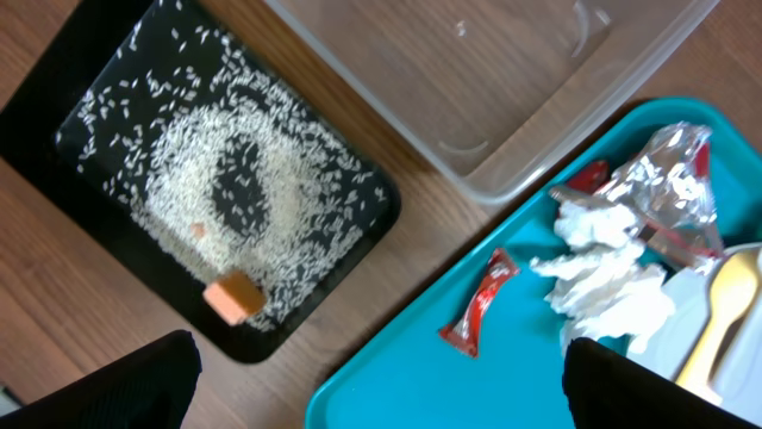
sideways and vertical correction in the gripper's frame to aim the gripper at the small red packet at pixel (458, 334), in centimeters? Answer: 6.1 centimeters right, then 14.4 centimeters down.
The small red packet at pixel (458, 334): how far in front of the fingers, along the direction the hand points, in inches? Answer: 6.3 inches.
